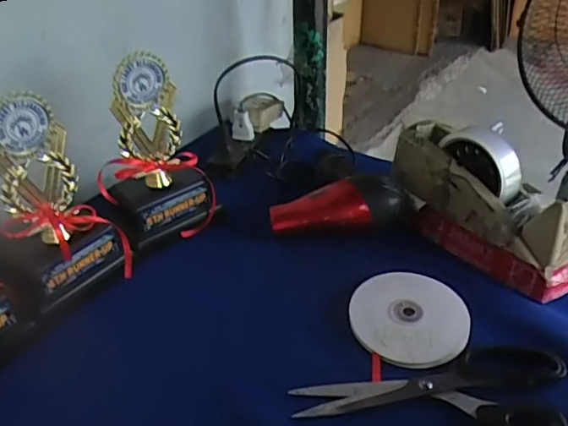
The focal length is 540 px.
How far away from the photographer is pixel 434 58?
2153mm

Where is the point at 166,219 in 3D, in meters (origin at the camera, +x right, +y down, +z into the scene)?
(-0.128, 0.007, 0.590)

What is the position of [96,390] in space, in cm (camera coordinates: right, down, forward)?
(-15.4, 14.5, 44.4)

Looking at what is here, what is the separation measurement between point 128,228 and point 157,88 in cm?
15.5

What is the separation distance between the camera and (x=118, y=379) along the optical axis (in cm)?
45.0

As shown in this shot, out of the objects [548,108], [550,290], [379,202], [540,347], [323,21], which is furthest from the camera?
[548,108]

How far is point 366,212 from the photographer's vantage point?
57.1 centimetres

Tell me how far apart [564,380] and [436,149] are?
0.820 feet

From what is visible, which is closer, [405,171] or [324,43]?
[405,171]

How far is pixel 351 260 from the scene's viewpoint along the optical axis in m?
0.548

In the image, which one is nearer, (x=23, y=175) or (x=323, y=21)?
(x=23, y=175)

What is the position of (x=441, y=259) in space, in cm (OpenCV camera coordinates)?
(16.5, 4.8, 56.5)

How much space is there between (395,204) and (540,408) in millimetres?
240

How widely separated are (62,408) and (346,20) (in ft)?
5.995

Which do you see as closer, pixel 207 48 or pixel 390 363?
pixel 390 363

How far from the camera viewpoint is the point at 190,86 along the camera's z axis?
0.775m

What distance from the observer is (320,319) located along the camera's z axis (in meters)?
0.498

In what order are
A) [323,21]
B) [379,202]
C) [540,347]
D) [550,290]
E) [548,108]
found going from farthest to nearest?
[548,108] → [323,21] → [379,202] → [550,290] → [540,347]

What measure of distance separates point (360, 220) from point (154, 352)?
0.808 ft

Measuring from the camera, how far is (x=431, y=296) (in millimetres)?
510

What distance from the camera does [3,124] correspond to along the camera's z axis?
0.444m

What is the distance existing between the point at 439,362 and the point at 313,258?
15.8cm

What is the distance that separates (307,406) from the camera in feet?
1.422
